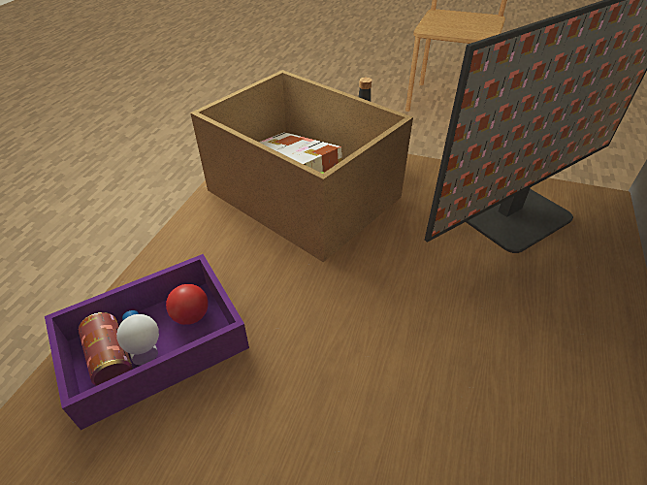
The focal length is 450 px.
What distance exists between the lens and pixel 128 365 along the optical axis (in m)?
0.744

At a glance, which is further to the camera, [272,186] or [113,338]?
[272,186]

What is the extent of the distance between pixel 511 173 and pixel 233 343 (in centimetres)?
64.6

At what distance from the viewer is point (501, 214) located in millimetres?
1078

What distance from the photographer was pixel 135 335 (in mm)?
712

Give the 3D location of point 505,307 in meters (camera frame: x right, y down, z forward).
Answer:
(0.354, 0.127, 0.890)

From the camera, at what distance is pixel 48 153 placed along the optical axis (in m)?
2.450

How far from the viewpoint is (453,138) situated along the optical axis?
29.28 inches

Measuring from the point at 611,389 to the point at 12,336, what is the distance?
1798 millimetres

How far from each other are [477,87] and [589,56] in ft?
0.984

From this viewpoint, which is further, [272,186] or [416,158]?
[416,158]

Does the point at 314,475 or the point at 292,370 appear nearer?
the point at 314,475

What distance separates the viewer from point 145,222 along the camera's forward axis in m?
2.025

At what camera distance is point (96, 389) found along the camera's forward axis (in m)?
0.676

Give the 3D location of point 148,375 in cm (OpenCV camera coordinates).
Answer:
(-28.4, 21.6, 71.5)

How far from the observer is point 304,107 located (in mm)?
1183

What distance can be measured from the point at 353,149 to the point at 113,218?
4.560ft
